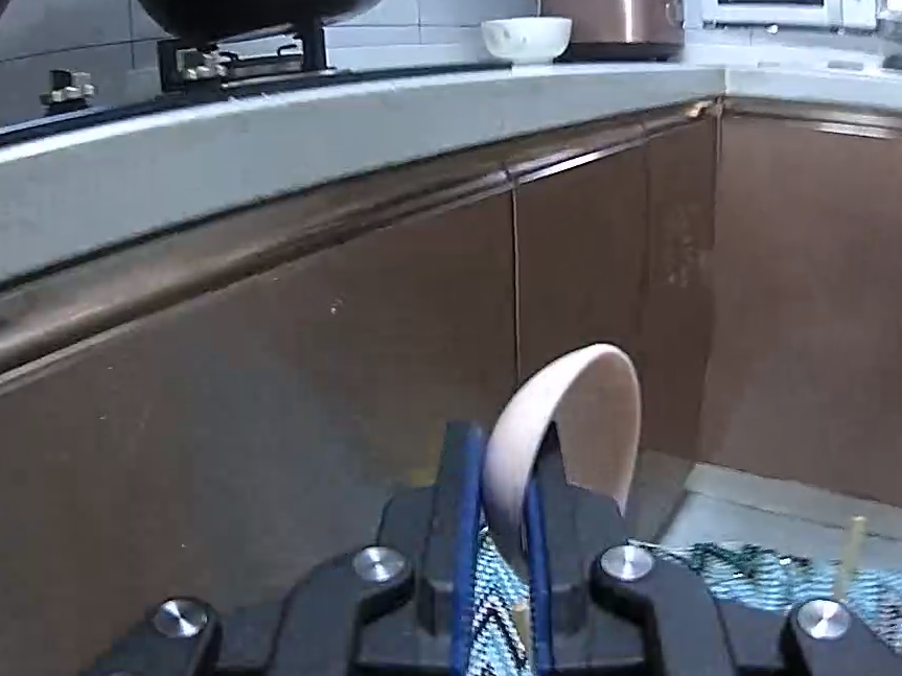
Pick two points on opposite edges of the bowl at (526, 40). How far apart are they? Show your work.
True size ≈ 16.5 cm
Opposite edges: (483, 40), (569, 40)
Size in pixels = 569 − 483 = 86 px
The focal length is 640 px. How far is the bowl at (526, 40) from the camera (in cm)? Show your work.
Distance = focal length × true size / size in pixels = 640 × 16.5 / 86 = 122.8 cm
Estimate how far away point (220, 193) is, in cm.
25.5
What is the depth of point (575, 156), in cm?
54.1
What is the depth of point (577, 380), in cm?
12.2
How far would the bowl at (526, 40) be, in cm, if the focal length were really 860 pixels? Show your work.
Distance = focal length × true size / size in pixels = 860 × 16.5 / 86 = 165.0 cm
